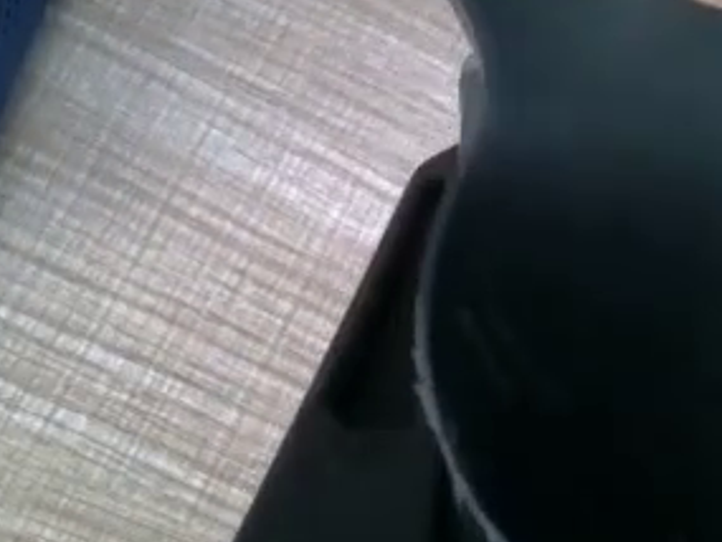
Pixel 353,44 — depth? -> ~172 mm
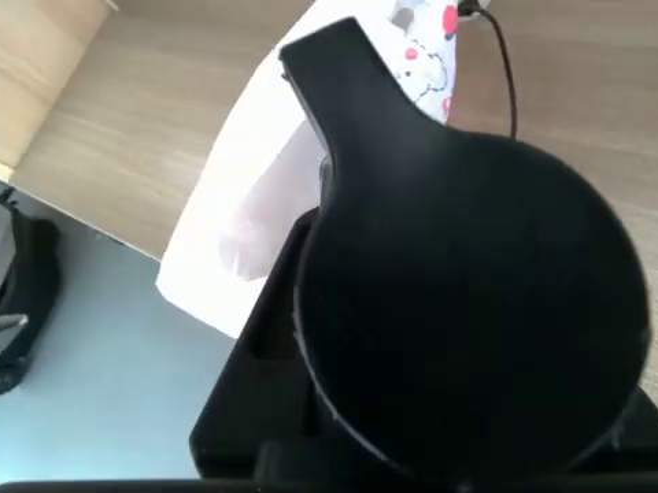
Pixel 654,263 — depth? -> ~323 mm
